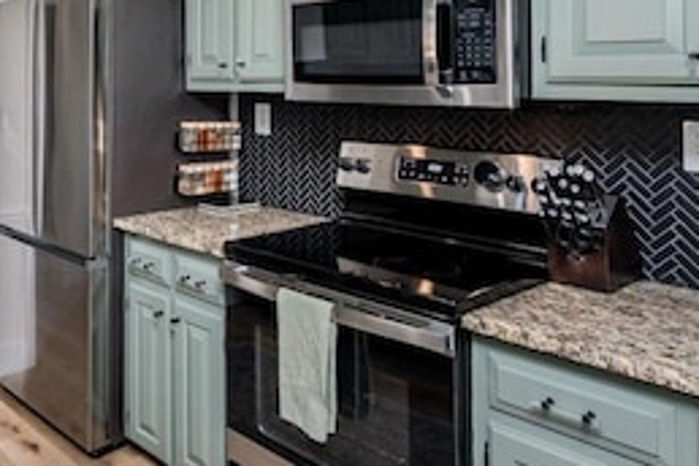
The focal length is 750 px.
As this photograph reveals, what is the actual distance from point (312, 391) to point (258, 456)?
0.37 m

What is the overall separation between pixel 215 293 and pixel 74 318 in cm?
76

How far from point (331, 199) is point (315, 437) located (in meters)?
0.95

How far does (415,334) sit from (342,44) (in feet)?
3.07

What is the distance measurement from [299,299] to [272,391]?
13.4 inches

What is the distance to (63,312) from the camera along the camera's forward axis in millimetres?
2906

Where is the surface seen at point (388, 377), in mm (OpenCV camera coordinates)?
(70, 334, 1984)

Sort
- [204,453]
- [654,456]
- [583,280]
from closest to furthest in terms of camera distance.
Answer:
[654,456]
[583,280]
[204,453]

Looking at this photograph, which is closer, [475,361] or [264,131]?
[475,361]

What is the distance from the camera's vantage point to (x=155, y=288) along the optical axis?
2.68m

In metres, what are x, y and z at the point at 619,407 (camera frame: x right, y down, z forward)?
(0.48, 0.31, 1.70)

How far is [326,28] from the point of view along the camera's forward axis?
93.5 inches

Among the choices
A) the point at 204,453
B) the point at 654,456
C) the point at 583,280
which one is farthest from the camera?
the point at 204,453

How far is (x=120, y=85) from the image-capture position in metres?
2.64

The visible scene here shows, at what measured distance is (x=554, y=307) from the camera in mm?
1920

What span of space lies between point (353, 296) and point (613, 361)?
0.59 meters

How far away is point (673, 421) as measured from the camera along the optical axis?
165 cm

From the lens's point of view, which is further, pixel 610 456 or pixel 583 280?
pixel 583 280

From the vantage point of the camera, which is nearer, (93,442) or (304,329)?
(304,329)

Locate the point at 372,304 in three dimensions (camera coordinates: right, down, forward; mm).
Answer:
(36, 163, 1954)

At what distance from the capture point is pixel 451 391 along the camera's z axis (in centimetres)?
187

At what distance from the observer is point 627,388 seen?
1.69m

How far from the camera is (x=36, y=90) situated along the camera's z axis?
2819mm
